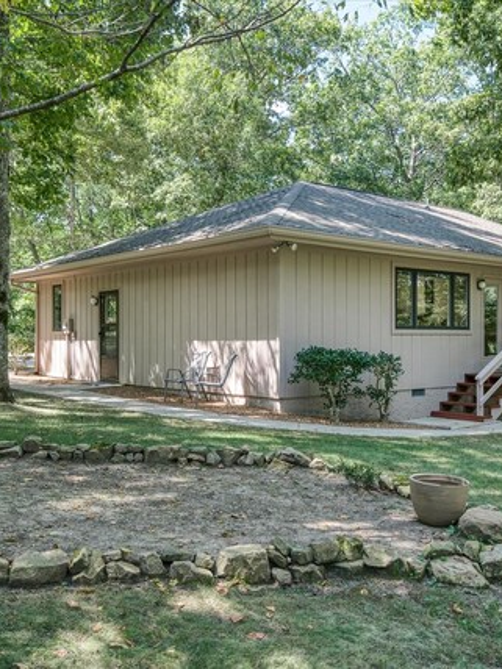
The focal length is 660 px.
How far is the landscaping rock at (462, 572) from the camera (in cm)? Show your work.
Edges: (429, 570), (487, 580)
Actual size ~ 31.2 cm
Size in the image = sqrt((487 - 429)**2 + (580 - 570)**2) = 59 px
Distance = focal length * actual size / size in the image = 660 * 31.2 / 59 = 349.0 cm
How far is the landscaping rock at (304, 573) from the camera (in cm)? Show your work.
Edges: (291, 574), (322, 572)
Actual size ~ 15.5 cm
Size in the image = sqrt((322 - 291)**2 + (574 - 572)**2) = 31 px
Distance = focal length * actual size / size in the image = 660 * 15.5 / 31 = 330.0 cm
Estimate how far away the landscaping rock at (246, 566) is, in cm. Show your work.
Edges: (215, 565), (270, 565)
Actual size ~ 27.3 cm
Size in the image = 270 - 215 = 55 px
Distance = focal length * actual size / size in the image = 660 * 27.3 / 55 = 327.6 cm
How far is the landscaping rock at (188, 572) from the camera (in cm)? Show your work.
Edges: (168, 574), (213, 575)
Actual size ~ 21.9 cm
Size in the image = sqrt((213 - 168)**2 + (575 - 574)**2) = 45 px
Distance = focal length * actual size / size in the image = 660 * 21.9 / 45 = 321.2 cm
